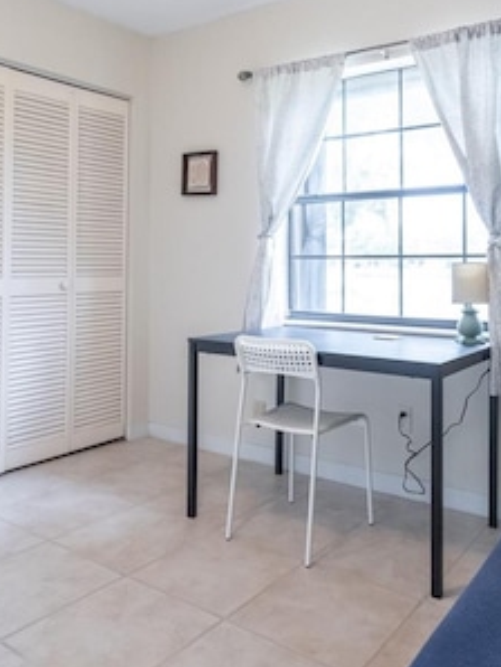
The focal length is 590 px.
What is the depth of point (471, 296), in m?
2.45
